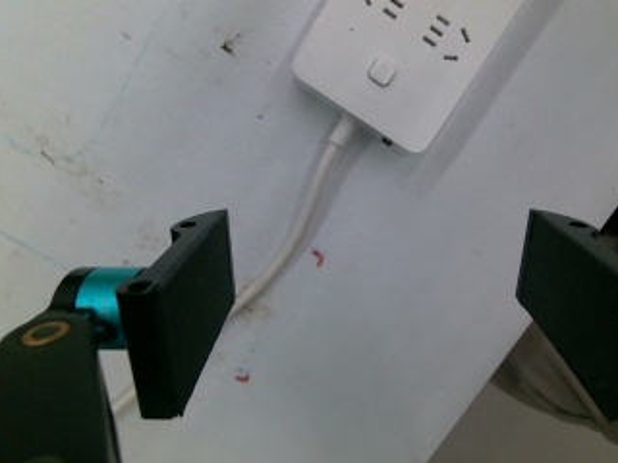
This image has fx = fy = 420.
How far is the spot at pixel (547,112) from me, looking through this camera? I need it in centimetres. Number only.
24.7

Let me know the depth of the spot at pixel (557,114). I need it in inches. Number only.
9.7

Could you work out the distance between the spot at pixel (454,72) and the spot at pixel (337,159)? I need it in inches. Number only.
3.2

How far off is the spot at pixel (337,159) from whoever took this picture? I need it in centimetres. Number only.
25.1

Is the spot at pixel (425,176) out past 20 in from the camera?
No.

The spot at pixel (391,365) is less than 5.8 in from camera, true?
No.

